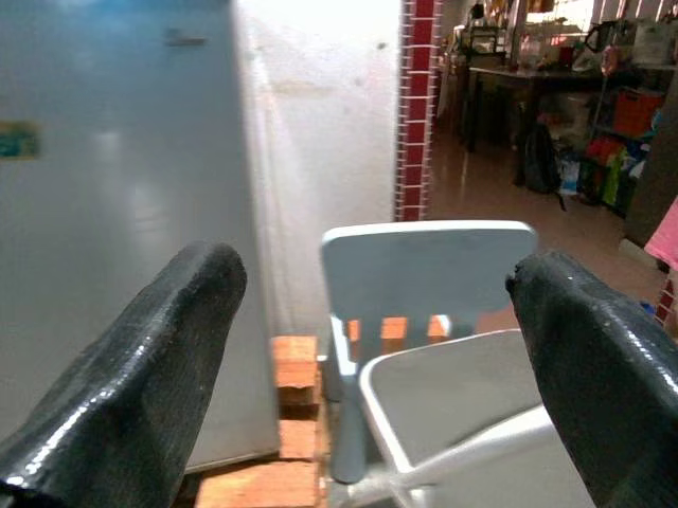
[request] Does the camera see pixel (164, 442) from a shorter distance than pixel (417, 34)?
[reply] Yes
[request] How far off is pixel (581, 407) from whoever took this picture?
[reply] 0.075 m
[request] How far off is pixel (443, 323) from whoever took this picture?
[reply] 0.807 m
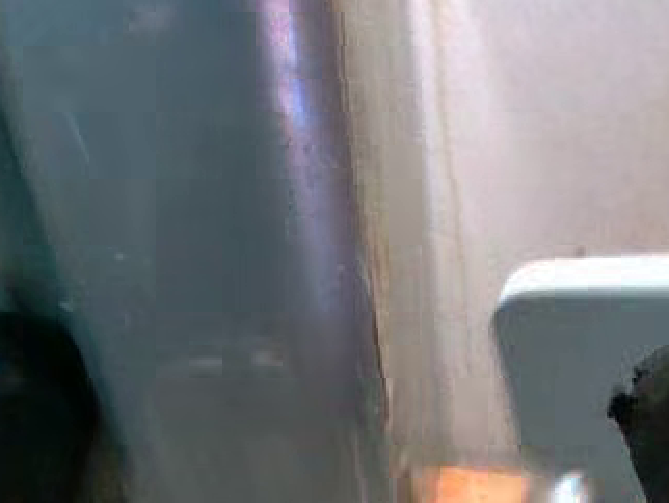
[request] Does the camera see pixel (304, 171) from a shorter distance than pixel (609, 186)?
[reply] Yes
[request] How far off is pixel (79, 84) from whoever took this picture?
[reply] 0.075 m
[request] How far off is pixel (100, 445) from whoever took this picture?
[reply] 0.090 m
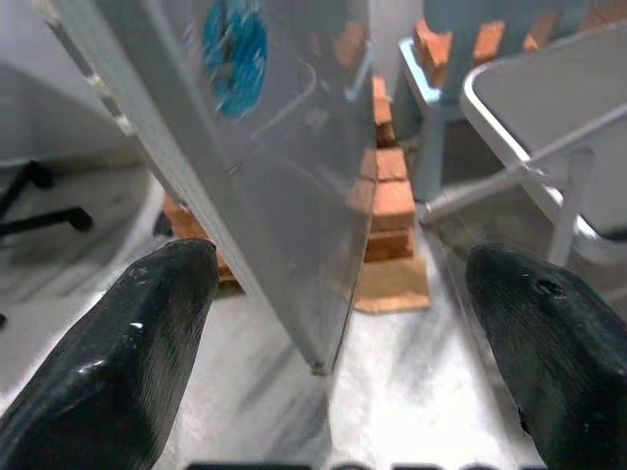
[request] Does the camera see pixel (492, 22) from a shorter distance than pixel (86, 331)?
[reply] No
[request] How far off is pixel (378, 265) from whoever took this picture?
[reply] 0.856 m
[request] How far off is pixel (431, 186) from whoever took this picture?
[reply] 0.983 m
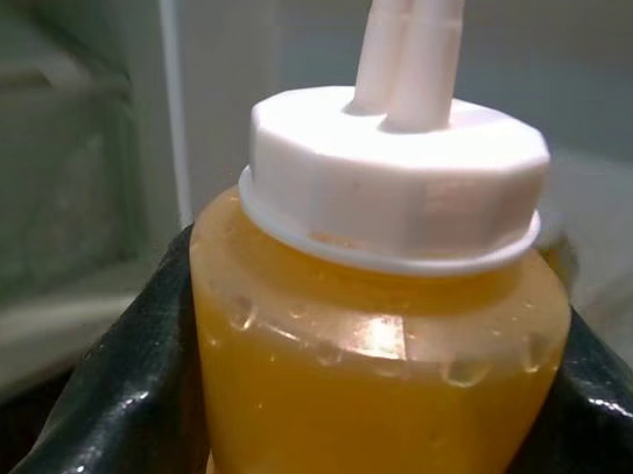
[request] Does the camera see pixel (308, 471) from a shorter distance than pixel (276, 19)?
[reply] Yes
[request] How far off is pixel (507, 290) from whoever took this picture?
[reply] 0.061 m
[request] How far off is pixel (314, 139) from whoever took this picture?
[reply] 0.055 m
